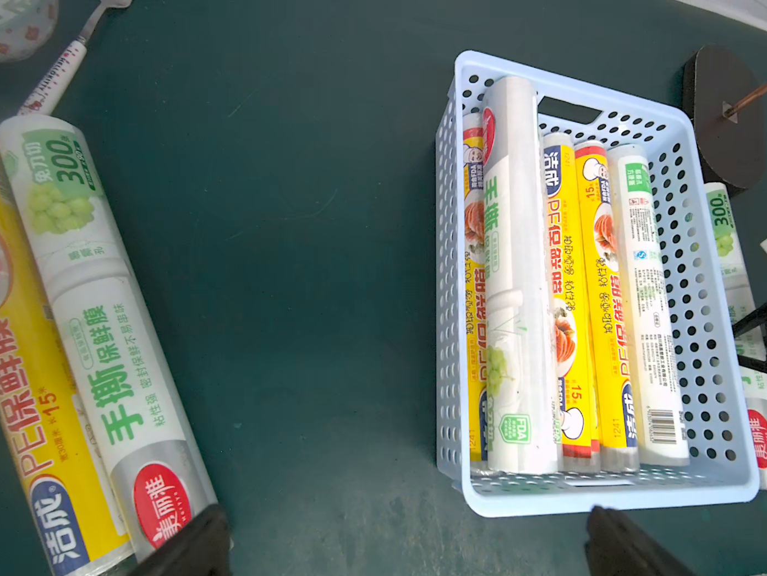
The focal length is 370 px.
Q1. Looking at this photo, what's the depth of the basket at [722, 478]? Reply in plain English.
A1. Depth: 307 mm.

Q2. Determine whether the basket at [722, 478] is positioned to the right of the gripper in the frame. (yes/no)
A2. yes

